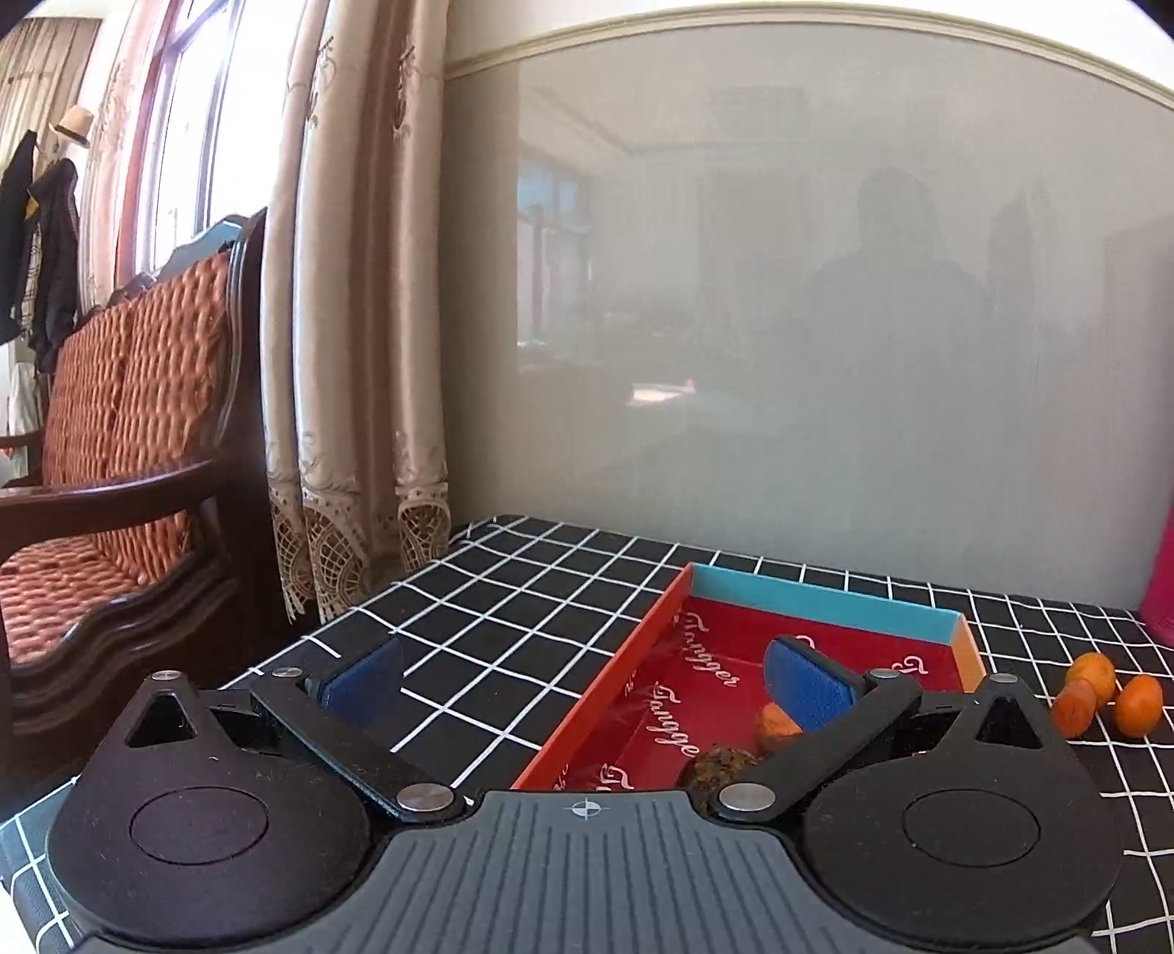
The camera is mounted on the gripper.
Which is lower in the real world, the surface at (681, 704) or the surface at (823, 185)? the surface at (681, 704)
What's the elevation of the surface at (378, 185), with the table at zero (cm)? 35cm
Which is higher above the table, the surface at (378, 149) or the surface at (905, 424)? the surface at (378, 149)
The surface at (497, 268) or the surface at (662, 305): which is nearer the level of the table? the surface at (662, 305)
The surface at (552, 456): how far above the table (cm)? 5cm
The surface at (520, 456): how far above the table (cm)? 5cm
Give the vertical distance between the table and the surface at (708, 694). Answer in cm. 0cm
